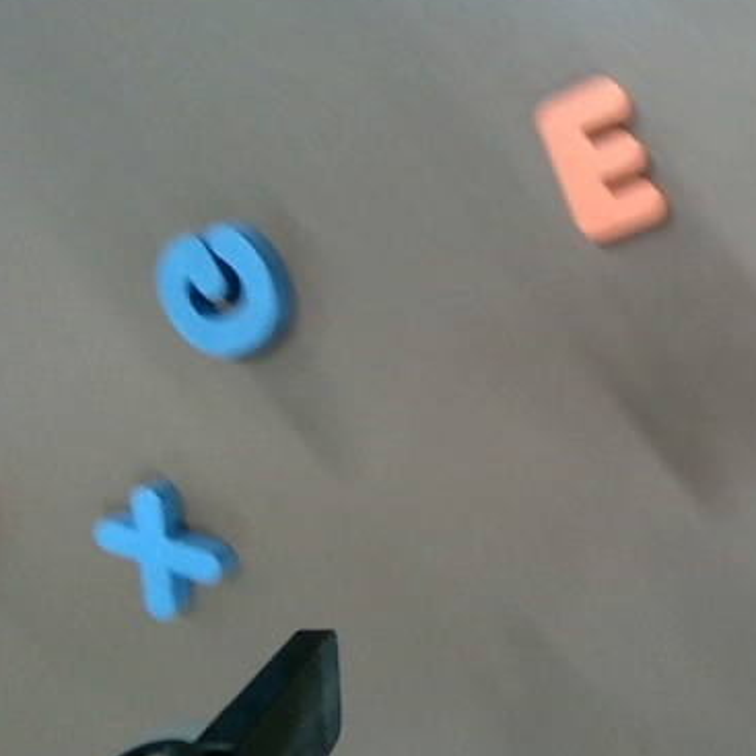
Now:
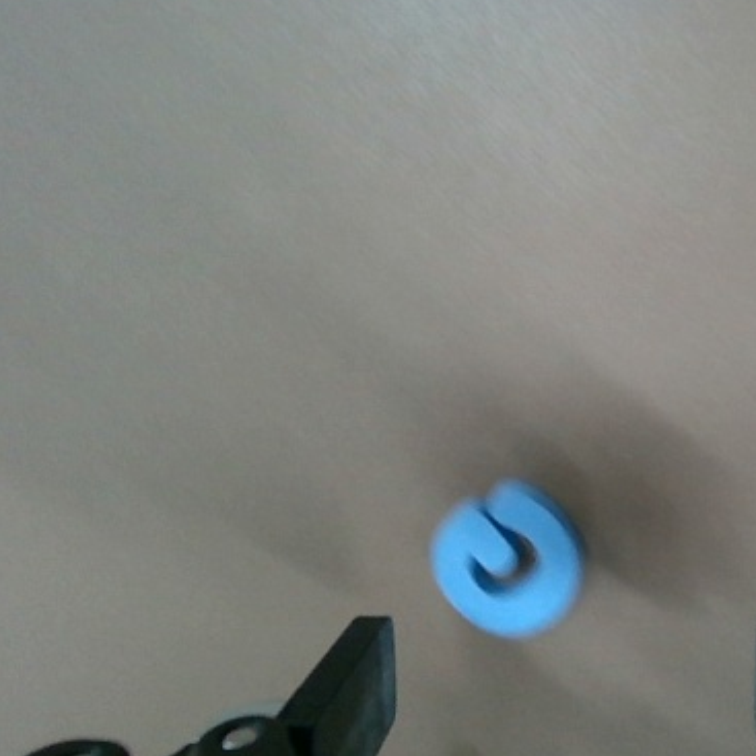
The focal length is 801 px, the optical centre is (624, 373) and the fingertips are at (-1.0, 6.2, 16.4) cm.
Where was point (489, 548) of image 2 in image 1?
[205, 274]
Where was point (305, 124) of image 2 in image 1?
out of view
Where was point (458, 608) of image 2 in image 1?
[175, 324]
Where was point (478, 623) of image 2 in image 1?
[191, 340]
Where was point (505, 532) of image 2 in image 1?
[220, 263]
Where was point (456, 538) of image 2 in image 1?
[177, 260]
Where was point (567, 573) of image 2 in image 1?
[265, 310]
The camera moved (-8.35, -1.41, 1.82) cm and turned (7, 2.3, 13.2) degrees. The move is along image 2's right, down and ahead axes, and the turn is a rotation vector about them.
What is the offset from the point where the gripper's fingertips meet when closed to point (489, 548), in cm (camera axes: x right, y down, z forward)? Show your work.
In image 1: (205, 274)
Lens distortion: small
Without the rotation = (205, 274) rotated by (-7, -2.3, -13.2) degrees = (163, 474)
Parallax in x = 163 − 489 = -326 px
Pixels from centre = 163 − 624 = -461 px
Depth = (focal length × move right − pixels from centre × move ahead) / parallax = (801 × (-8.35) − (-461) × 1.82) / (-326) = (-6688.35 − (-839.02)) / (-326) = -5849.33 / (-326) = 17.9 cm
Right of the camera = (x − centre x) × depth / focal length = (489 − 624) × 17.9 / 801 = -3.0 cm
Down from the camera = (y − centre y) × depth / focal length = (548 − 373) × 17.9 / 801 = 3.9 cm
Offset = (right, down, depth) − fingertips = (-3.0, 3.9, 17.9) − (-1.0, 6.2, 16.4) = (-2.0, -2.3, 1.5) cm
Between the fingers? no
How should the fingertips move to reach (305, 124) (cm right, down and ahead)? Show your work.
In image 1: out of view, so can't triangulate
Depth ≈ 17.4 cm
Right of the camera = (x − centre x) × depth / focal length = (305 − 624) × 17.4 / 801 = -6.9 cm
Down from the camera = (y − centre y) × depth / focal length = (124 − 373) × 17.4 / 801 = -5.4 cm
Offset = (right, down, depth) − fingertips = (-6.9, -5.4, 17.4) − (-1.0, 6.2, 16.4) = (-5.9, -11.6, 1.0) cm
Between the fingers? no
